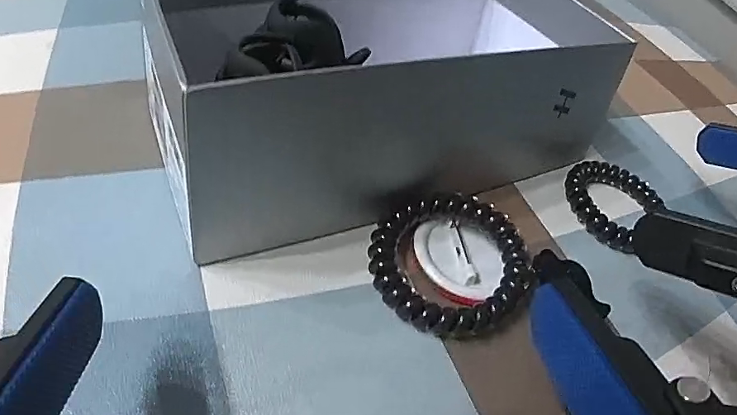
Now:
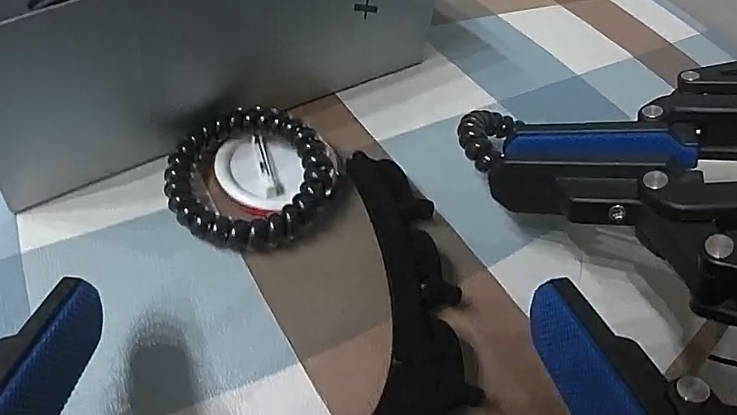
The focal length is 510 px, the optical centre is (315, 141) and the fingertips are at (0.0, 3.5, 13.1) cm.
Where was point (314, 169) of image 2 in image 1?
[514, 264]
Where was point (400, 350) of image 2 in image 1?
out of view
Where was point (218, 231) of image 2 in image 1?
[427, 317]
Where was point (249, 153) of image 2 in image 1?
[445, 237]
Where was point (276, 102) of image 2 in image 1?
[467, 187]
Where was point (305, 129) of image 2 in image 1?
[506, 224]
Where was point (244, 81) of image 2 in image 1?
[443, 166]
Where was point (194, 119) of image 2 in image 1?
[396, 196]
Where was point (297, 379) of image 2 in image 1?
out of view
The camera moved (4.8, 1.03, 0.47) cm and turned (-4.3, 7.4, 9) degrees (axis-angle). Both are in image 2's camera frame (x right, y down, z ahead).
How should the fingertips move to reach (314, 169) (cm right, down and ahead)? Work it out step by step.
Match in image 1: (514, 264)
Lens distortion: too large to triangulate
Depth by eye ≈ 15.5 cm
Right of the camera = (x - centre x) * depth / focal length = (314 - 315) * 15.5 / 510 = 0.0 cm
Down from the camera = (y - centre y) * depth / focal length = (169 - 141) * 15.5 / 510 = 0.9 cm
Offset = (right, down, depth) - fingertips = (0.0, 0.9, 15.5) - (0.0, 3.5, 13.1) = (0.0, -2.6, 2.4) cm
Would closing now pinch that exact spot? no
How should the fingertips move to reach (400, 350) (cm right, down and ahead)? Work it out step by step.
Match in image 1: out of view, so can't triangulate
Depth by eye ≈ 11.4 cm
Right of the camera ≈ 2.0 cm
Down from the camera ≈ 5.0 cm
Offset = (right, down, depth) - fingertips = (2.0, 5.0, 11.4) - (0.0, 3.5, 13.1) = (2.0, 1.5, -1.7) cm
Would closing now pinch that exact spot? maybe
